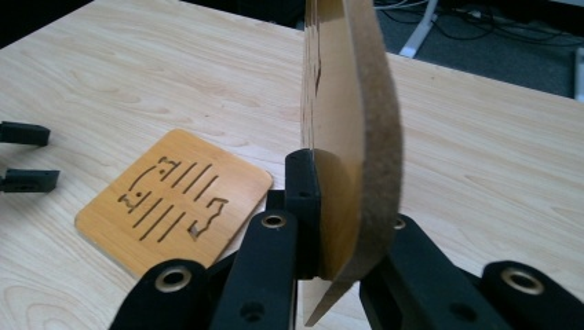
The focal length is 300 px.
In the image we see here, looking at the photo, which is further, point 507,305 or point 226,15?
point 226,15

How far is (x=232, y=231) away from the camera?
0.860 feet

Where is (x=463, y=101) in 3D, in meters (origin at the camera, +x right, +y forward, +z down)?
(0.209, 0.361, -0.077)

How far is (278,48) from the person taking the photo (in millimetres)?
440

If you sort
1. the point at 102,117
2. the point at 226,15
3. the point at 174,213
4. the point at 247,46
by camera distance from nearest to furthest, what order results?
the point at 174,213
the point at 102,117
the point at 247,46
the point at 226,15

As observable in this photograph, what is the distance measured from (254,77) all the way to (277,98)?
54mm

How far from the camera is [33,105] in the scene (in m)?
0.386

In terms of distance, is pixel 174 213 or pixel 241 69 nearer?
pixel 174 213

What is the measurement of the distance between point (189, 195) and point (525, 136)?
35.9 cm

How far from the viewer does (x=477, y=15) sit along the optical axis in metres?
1.729

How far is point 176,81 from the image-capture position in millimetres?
403

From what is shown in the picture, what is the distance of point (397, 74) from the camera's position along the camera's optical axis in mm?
395

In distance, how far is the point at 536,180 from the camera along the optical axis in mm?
290

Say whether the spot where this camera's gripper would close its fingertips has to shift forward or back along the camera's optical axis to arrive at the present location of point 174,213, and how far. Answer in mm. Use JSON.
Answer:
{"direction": "forward", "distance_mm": 161}

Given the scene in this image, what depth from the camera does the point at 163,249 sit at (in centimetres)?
25.4

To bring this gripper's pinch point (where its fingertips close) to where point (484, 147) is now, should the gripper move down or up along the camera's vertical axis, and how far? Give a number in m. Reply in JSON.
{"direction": "up", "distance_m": 0.025}

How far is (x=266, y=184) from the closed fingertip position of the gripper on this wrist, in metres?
0.180

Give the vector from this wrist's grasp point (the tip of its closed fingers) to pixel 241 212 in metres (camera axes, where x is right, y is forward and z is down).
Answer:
(-0.054, 0.161, 0.037)

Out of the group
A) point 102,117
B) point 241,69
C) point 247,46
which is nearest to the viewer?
point 102,117

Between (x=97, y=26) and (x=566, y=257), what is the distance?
68.2cm

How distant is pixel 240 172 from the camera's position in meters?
0.299

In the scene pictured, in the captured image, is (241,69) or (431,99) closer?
(431,99)

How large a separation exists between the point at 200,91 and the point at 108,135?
121mm

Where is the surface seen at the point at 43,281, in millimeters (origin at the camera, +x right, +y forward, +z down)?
(-207, 248, 98)

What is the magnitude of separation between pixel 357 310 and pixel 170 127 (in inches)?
10.91

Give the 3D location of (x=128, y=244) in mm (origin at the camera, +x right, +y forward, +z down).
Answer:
(-141, 257, 69)

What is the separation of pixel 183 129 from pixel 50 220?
0.155 metres
